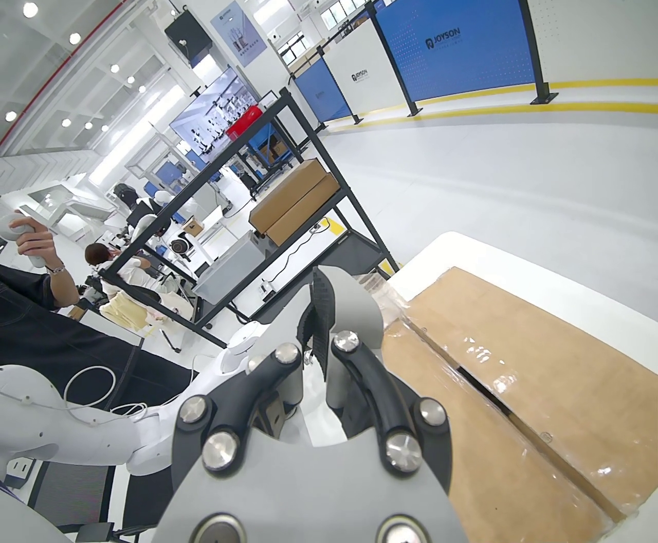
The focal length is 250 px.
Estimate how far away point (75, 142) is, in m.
3.765
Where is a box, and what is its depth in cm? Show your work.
Pixel: (325, 189)
Edge pixels: (271, 240), (335, 180)
Size in the image = sqrt((335 - 271)^2 + (240 - 180)^2) = 88 px
Actual size: about 29.2 cm
Distance = focal length * actual size / size in the image = 250 * 29.2 / 88 = 83.0 cm
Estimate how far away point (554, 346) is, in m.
0.253
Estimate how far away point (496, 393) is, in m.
0.257
